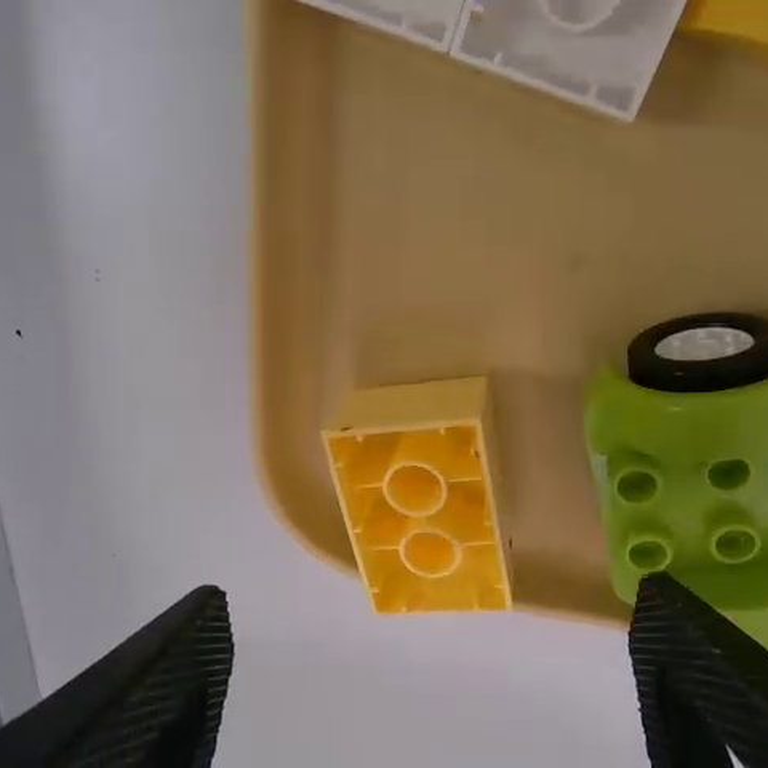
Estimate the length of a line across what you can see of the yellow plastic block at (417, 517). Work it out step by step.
Physical size ≈ 5.3 cm
Edge pixels: (402, 386), (428, 611)
Apparent size = √((428 − 402)² + (611 − 386)²) = 226 px
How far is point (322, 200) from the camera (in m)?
0.13
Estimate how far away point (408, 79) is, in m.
0.12
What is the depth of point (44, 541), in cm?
18.4
